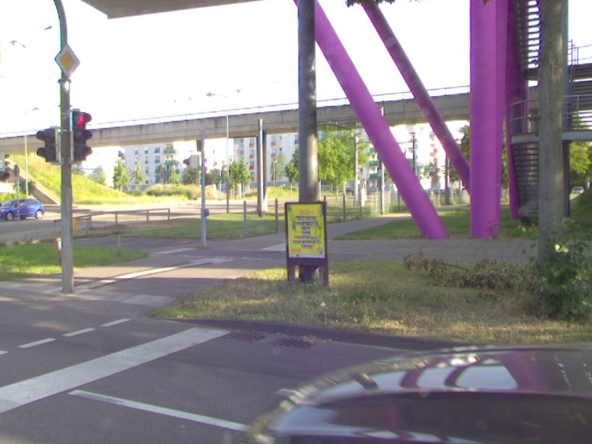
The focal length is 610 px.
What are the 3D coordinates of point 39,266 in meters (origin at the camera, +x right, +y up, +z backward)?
(-5.68, -0.96, -12.82)

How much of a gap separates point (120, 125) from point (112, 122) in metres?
1.27

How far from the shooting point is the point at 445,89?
40.1m

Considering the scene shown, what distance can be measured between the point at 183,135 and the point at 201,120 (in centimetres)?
208

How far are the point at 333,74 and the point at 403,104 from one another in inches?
846

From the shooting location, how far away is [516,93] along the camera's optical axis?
27481 mm

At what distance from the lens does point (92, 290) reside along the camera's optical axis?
32.6ft

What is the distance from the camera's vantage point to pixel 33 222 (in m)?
36.3

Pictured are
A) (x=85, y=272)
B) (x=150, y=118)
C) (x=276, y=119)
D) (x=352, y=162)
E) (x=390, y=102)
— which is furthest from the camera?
(x=352, y=162)

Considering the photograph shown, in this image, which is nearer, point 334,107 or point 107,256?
point 107,256

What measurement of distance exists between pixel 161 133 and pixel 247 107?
26.0 ft

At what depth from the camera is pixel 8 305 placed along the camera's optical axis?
8722 millimetres

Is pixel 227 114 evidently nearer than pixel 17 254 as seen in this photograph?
No

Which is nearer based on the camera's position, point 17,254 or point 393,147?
point 17,254

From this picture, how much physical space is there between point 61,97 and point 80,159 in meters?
1.08

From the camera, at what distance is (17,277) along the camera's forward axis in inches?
450

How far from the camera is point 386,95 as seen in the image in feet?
136

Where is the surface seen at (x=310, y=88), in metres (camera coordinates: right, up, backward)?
(0.21, 2.10, -10.07)

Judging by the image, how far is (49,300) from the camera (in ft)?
30.2

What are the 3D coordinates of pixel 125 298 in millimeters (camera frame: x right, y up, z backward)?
(-2704, -1166, -9347)

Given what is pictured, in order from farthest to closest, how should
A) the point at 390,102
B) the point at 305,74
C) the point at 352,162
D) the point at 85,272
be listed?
1. the point at 352,162
2. the point at 390,102
3. the point at 85,272
4. the point at 305,74

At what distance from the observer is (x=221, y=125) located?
1816 inches

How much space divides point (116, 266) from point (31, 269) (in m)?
1.86
